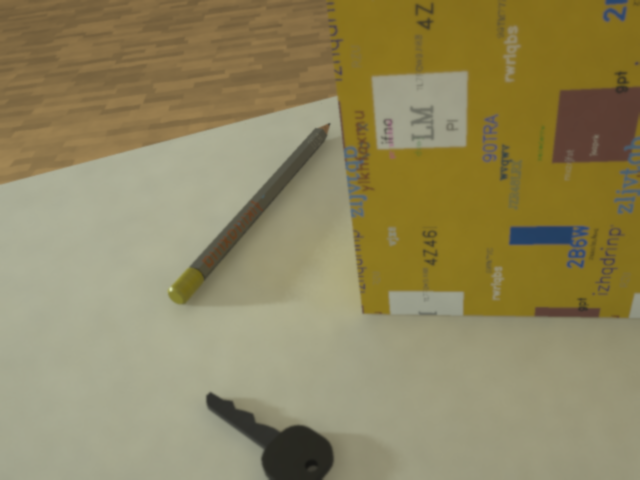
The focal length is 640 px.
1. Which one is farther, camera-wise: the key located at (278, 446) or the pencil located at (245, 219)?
the pencil
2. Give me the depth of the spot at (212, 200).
0.318 meters
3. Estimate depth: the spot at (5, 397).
0.232 meters
